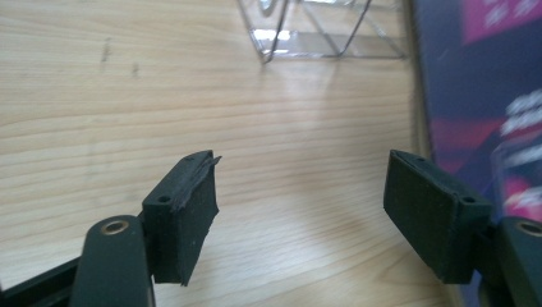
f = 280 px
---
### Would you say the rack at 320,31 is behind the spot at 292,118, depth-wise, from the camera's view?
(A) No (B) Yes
(B) Yes

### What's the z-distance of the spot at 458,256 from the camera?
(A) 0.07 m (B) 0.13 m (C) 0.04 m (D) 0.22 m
(A) 0.07 m

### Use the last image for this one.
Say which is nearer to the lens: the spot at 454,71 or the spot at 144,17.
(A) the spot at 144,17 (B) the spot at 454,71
(B) the spot at 454,71

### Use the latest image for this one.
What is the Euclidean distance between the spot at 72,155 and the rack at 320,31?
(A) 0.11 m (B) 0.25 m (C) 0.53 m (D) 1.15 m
(B) 0.25 m

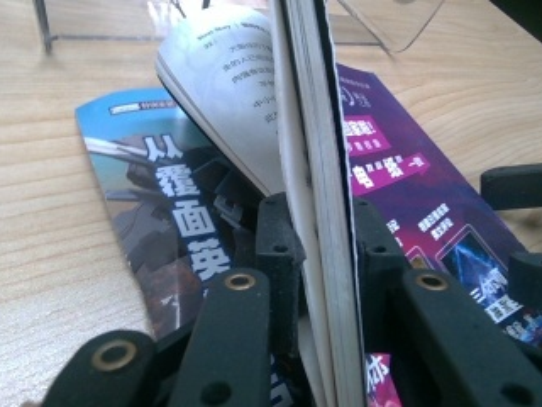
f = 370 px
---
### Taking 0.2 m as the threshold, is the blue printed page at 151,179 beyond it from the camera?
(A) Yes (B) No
(B) No

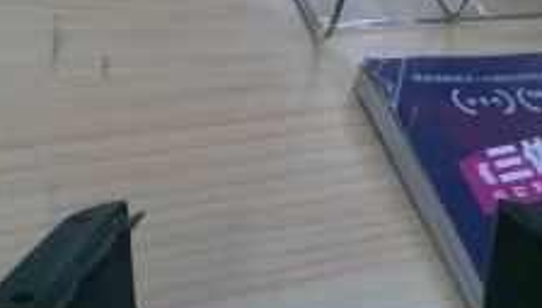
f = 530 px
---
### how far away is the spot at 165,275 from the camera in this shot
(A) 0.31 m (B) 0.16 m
(B) 0.16 m

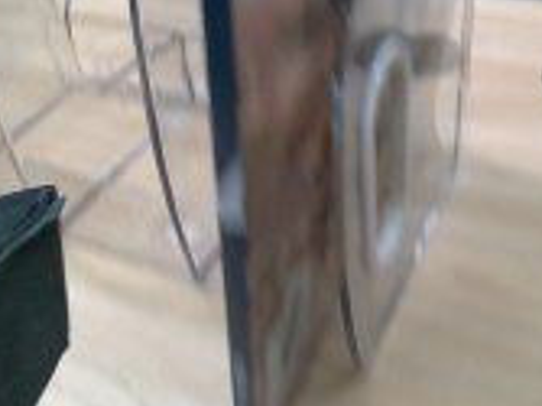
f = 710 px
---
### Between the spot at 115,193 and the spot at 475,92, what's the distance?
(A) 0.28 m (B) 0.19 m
(B) 0.19 m

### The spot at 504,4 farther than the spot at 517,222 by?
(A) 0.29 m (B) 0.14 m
(B) 0.14 m

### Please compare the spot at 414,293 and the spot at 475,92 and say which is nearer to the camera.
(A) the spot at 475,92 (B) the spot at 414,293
(B) the spot at 414,293

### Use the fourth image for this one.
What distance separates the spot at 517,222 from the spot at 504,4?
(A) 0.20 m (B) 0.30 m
(A) 0.20 m

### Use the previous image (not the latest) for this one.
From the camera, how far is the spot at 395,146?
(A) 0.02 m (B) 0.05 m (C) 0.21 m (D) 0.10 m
(C) 0.21 m

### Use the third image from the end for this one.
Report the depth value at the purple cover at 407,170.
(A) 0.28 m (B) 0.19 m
(B) 0.19 m

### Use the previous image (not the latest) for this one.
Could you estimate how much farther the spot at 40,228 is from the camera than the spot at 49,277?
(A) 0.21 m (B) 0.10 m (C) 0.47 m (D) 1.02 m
(B) 0.10 m

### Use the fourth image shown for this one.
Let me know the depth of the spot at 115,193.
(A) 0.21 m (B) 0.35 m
(B) 0.35 m

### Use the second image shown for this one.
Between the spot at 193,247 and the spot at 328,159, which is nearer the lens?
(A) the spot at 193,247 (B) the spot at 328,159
(B) the spot at 328,159

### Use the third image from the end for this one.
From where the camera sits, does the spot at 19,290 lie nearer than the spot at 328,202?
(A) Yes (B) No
(B) No

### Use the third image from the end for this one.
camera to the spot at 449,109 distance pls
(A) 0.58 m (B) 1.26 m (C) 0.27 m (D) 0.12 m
(C) 0.27 m

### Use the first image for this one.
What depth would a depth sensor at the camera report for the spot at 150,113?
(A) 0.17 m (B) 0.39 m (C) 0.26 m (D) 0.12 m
(A) 0.17 m

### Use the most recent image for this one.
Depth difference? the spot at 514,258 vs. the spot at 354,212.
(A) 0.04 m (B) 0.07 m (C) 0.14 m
(B) 0.07 m

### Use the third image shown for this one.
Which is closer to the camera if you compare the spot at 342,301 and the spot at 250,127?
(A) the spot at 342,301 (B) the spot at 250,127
(A) the spot at 342,301

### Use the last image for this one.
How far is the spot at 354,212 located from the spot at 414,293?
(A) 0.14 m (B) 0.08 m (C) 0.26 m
(B) 0.08 m

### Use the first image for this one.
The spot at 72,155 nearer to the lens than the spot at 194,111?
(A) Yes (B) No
(A) Yes

